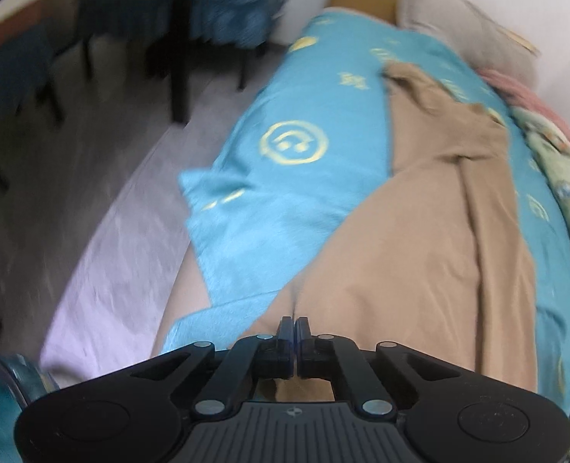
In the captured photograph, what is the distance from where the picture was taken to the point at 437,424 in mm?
45

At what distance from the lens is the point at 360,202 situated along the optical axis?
0.271m

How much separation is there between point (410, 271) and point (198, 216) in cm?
19.7

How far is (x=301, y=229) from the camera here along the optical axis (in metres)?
0.256

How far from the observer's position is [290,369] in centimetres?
9.6

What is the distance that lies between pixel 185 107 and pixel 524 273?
904mm

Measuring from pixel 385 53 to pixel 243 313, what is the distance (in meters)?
0.655

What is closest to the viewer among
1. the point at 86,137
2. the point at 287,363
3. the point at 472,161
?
the point at 287,363

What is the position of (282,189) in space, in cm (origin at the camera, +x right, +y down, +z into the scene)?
(-0.2, -4.1, 27.8)

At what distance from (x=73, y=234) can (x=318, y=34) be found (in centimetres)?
75.7

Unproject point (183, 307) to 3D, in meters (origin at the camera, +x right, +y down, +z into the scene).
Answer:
(-0.079, 0.058, 0.207)

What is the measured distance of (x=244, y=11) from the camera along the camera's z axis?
69.4cm

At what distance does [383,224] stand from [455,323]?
0.390 ft

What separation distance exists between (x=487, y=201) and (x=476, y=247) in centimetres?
8.8

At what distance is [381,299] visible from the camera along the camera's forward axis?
21.2cm

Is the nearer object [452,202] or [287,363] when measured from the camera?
[287,363]

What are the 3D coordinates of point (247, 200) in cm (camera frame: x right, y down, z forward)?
(-3.5, -2.9, 26.1)

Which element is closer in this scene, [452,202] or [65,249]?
[452,202]

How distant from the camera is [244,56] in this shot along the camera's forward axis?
2.856 feet

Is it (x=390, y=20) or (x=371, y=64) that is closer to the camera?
(x=371, y=64)

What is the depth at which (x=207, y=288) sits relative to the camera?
0.216 metres

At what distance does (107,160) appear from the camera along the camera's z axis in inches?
27.69

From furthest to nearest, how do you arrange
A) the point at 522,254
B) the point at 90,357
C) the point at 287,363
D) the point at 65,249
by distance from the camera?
the point at 65,249, the point at 90,357, the point at 522,254, the point at 287,363
